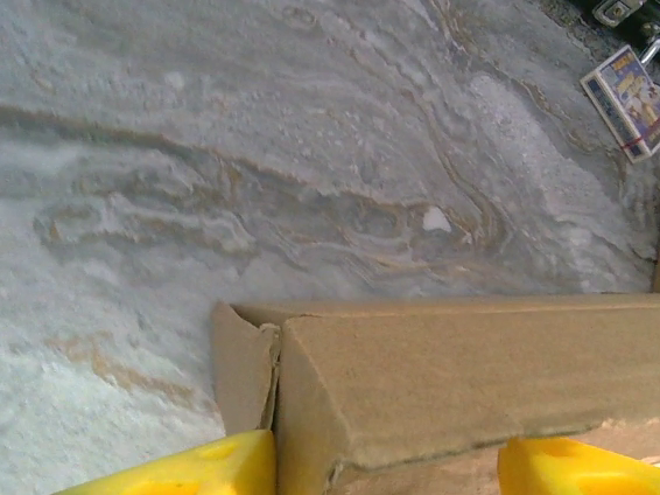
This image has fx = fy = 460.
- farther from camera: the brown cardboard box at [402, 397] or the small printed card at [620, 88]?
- The small printed card.
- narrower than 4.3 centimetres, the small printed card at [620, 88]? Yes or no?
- No.
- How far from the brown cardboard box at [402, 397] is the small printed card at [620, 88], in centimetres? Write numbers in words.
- Forty-one centimetres.
